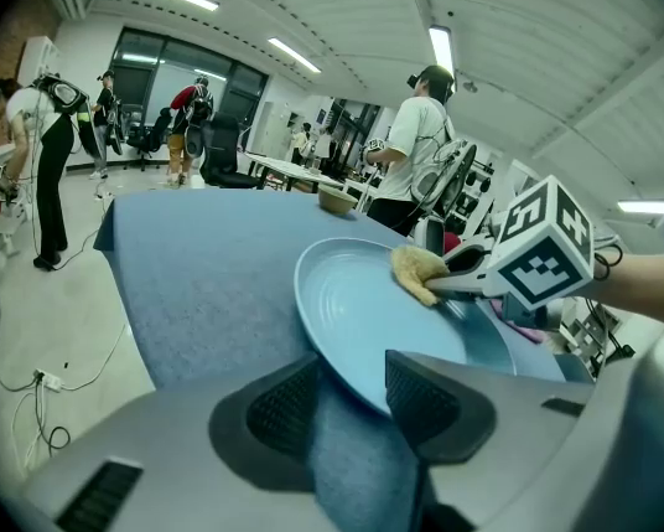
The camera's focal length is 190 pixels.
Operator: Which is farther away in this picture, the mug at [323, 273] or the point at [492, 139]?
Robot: I can't answer that: there isn't a mug in the photo.
